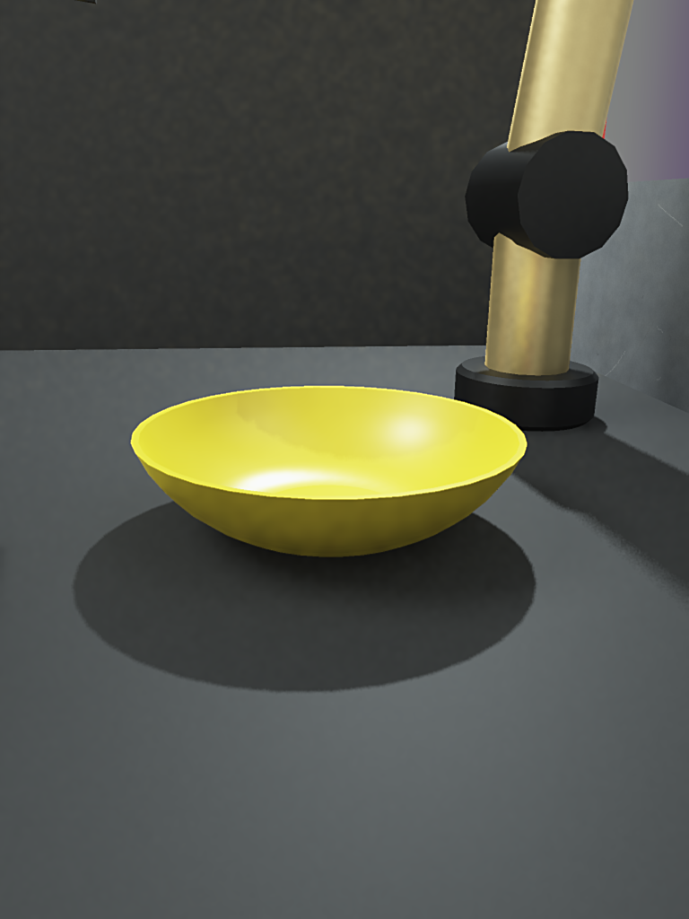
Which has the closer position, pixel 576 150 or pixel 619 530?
pixel 619 530

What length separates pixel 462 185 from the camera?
2.714 feet

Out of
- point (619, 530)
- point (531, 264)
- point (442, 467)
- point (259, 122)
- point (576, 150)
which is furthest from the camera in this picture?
point (259, 122)

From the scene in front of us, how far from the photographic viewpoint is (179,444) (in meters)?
0.370

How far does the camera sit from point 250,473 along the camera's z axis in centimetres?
39.2

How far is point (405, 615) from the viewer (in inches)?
10.87

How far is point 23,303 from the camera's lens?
0.800 m

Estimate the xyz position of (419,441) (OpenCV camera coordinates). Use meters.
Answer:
(0.040, -0.009, 0.404)

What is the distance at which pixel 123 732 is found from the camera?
0.212 meters

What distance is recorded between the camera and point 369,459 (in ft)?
1.341

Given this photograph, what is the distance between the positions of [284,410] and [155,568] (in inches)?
5.50

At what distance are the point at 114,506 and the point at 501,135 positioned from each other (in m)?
0.647

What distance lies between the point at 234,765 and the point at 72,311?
0.706 meters

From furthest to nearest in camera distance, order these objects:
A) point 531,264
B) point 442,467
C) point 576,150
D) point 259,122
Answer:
point 259,122, point 531,264, point 576,150, point 442,467

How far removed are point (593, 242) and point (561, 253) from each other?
0.023 meters

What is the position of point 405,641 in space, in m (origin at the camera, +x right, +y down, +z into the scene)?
(0.021, 0.063, 0.259)

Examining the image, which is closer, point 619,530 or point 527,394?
point 619,530

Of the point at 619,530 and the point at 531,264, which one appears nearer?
the point at 619,530

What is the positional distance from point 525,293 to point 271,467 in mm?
220

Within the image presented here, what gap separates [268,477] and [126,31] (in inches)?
22.58

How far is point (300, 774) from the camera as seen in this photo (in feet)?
0.648

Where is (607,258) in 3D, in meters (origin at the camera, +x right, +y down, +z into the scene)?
(0.237, -0.181, 0.676)

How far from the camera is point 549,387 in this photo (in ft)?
1.632
